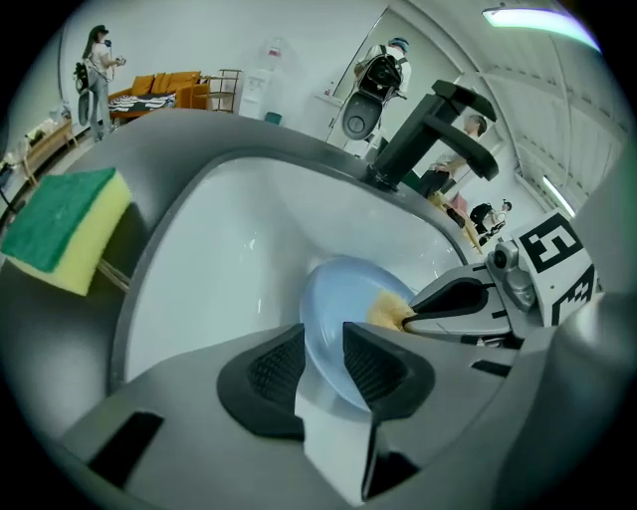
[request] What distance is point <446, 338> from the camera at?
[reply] Roughly 0.104 m.
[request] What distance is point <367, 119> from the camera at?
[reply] Roughly 0.988 m.
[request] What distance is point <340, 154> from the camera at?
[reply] Roughly 0.212 m.
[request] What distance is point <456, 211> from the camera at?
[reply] Roughly 2.058 m.
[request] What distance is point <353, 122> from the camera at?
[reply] Roughly 1.037 m.
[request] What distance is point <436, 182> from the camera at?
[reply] Roughly 1.260 m.
